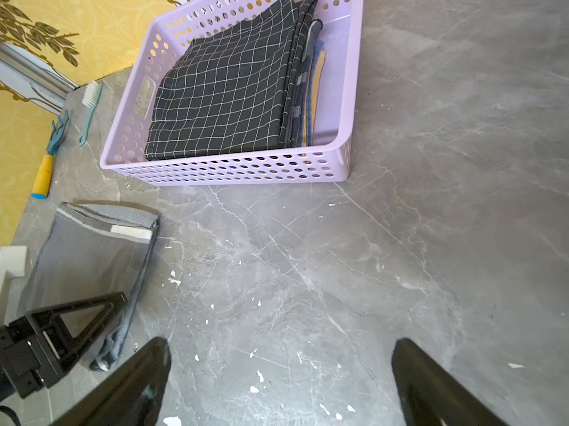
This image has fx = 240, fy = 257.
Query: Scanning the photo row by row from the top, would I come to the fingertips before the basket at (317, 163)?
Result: No
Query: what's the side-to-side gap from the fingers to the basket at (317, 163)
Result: Right by 4.0 cm
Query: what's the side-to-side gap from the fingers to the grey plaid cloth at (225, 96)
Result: Left by 6.6 cm
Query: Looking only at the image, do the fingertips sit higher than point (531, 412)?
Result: Yes
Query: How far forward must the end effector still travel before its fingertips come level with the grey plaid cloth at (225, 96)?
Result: 27.9 cm
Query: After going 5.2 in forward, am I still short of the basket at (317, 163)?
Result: Yes
